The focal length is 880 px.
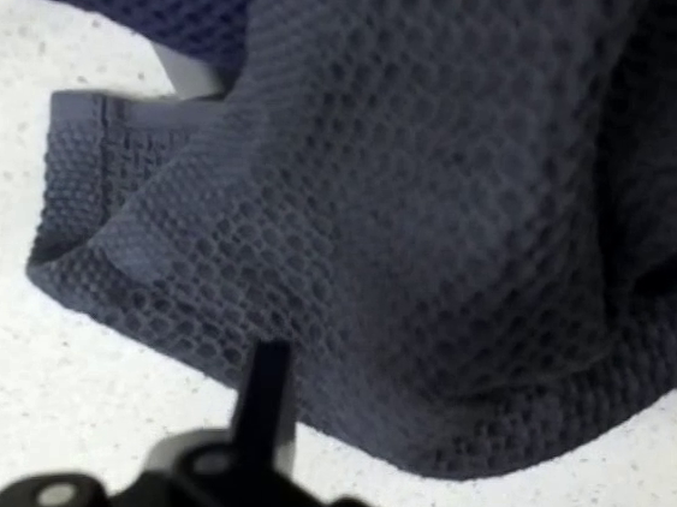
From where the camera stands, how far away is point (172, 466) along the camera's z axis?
11.4 cm

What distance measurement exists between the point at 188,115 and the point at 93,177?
3.3 centimetres

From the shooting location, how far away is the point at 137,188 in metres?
0.239

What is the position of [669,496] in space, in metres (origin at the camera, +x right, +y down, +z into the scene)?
(0.130, 0.096, 0.340)

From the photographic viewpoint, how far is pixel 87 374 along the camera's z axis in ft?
1.027

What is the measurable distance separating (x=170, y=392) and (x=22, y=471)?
8.0cm

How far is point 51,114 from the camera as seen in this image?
9.76 inches

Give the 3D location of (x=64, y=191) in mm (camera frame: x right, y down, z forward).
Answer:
(-76, -17, 248)

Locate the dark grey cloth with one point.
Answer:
(455, 188)

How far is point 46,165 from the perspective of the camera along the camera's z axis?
249 mm

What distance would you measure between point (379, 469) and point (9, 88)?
0.624 ft

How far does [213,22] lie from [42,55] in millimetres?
93

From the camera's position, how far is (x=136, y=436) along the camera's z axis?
333 millimetres

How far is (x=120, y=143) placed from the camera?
242 mm

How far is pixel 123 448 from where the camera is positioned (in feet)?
1.106
